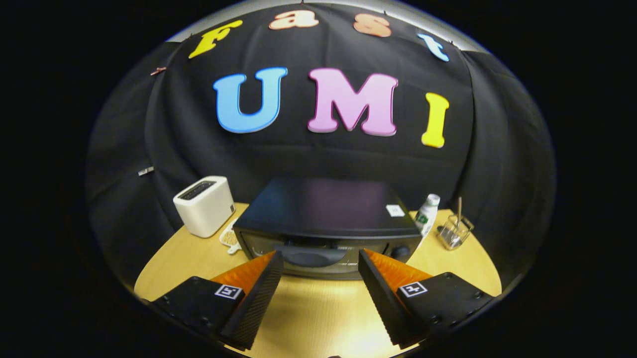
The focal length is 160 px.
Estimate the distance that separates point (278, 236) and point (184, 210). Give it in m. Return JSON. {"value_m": 0.37}
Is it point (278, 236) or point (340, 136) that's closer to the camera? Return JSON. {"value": "point (278, 236)"}
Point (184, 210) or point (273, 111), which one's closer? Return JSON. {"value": "point (184, 210)"}
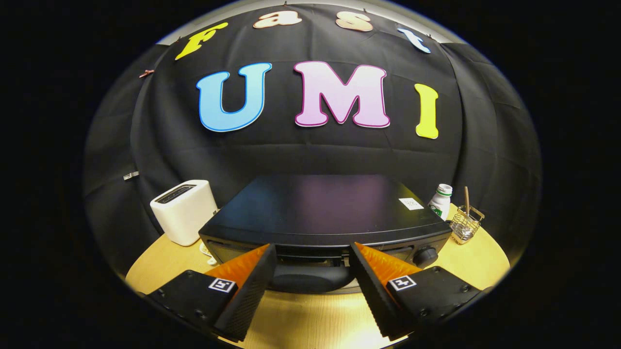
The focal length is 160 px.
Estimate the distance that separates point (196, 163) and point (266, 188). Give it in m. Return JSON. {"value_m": 0.48}
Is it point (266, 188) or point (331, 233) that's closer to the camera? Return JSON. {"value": "point (331, 233)"}
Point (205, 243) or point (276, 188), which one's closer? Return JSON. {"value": "point (205, 243)"}
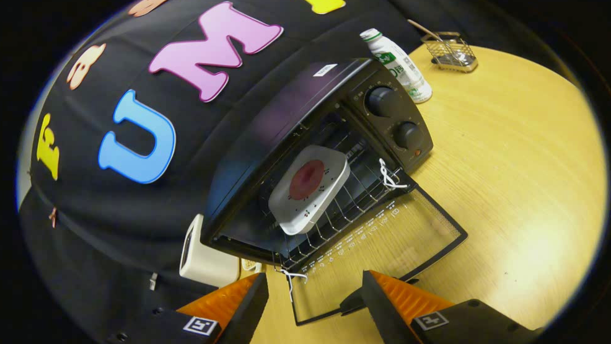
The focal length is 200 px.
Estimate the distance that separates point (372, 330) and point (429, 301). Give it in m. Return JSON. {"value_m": 0.19}
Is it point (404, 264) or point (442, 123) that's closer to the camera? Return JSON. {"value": "point (404, 264)"}
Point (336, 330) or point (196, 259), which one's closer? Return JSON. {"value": "point (336, 330)"}
